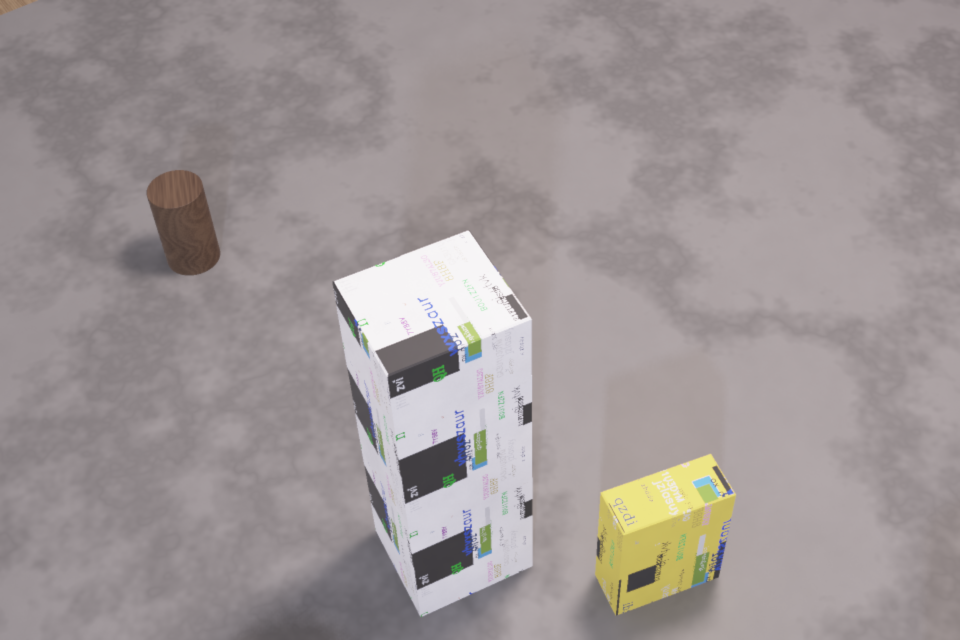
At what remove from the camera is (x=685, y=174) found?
3.243 ft

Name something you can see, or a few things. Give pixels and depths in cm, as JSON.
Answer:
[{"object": "box", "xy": [663, 533], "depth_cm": 69.7}]

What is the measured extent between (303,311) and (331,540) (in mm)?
188

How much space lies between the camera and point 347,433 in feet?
2.754

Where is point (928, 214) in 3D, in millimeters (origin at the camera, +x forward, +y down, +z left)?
(952, -77, -328)

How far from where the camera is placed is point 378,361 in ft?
1.932

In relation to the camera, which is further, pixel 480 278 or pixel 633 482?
pixel 633 482

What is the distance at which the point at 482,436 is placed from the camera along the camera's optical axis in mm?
651

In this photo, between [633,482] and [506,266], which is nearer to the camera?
[633,482]

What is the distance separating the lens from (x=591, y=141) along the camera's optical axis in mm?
1016

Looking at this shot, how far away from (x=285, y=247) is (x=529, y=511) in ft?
1.068

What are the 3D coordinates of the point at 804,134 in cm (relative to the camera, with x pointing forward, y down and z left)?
(101.4, -14.4, -25.3)

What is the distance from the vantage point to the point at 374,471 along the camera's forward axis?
0.713m

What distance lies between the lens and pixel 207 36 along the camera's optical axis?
3.680 ft

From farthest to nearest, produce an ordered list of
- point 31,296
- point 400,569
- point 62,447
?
point 31,296, point 62,447, point 400,569

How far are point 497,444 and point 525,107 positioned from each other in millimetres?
450

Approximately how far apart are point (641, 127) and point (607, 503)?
1.374 ft

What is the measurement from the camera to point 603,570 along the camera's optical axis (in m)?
0.743
